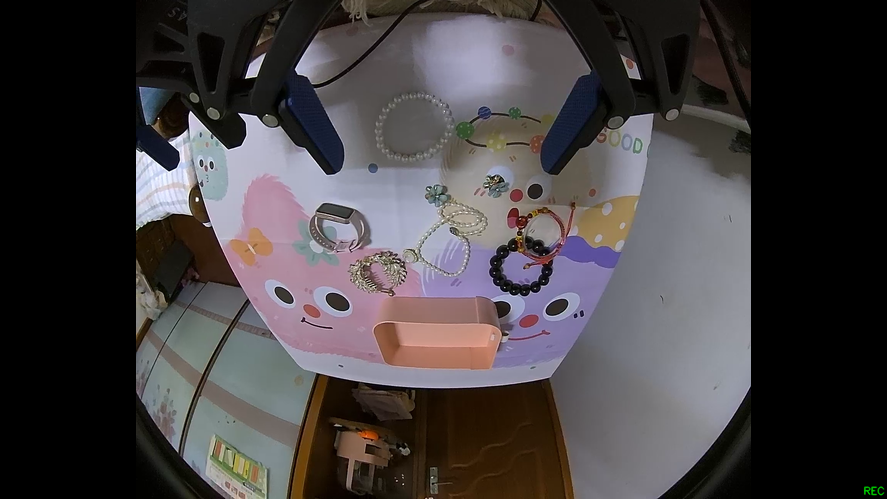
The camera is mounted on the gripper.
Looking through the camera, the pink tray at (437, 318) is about 0.28 m away.
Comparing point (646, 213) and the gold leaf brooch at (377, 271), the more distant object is point (646, 213).
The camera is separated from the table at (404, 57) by 0.17 m.
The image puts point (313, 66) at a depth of 0.17 m.
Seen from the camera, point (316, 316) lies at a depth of 0.36 m.
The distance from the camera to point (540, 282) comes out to 0.30 m.
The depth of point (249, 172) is 0.22 m.
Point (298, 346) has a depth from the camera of 0.43 m.
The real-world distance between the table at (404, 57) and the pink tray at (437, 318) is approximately 0.29 m.
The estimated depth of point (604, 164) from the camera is 0.22 m.
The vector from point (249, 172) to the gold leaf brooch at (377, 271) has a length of 0.23 m.
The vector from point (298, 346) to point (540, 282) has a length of 0.52 m.
